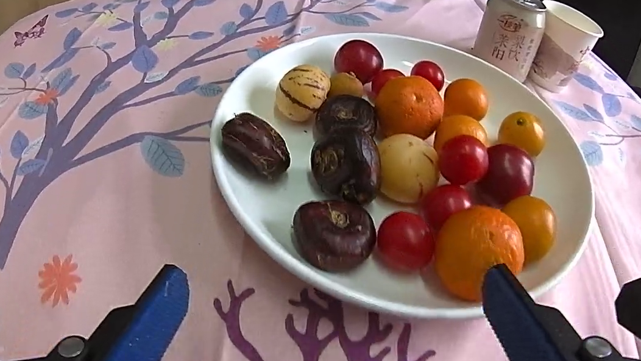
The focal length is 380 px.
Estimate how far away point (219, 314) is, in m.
0.170
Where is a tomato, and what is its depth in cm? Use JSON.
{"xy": [405, 239], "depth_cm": 17.9}
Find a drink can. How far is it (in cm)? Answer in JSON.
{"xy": [513, 22], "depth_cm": 30.3}
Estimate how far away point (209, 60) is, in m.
0.331
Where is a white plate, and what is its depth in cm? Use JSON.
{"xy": [263, 207], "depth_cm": 20.2}
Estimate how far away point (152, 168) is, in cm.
22.9
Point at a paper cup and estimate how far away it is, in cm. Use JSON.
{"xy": [571, 36], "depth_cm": 30.0}
